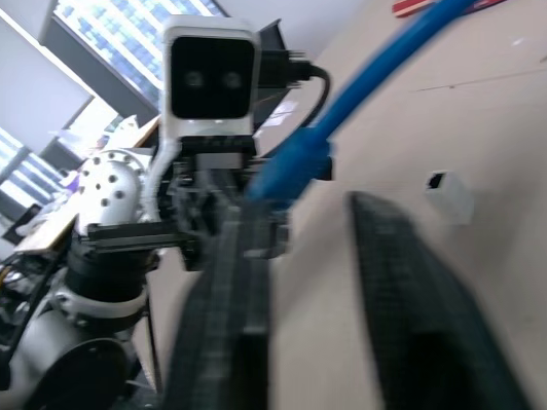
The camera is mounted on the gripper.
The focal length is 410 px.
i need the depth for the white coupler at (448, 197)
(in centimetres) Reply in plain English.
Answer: Relative to the camera, the white coupler at (448, 197) sits at a depth of 25.2 centimetres.
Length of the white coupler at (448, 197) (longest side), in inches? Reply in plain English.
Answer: Tip to tip, the white coupler at (448, 197) measures about 1.4 inches.
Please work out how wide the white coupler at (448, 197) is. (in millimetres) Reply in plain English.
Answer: The white coupler at (448, 197) has a width of 23 millimetres.
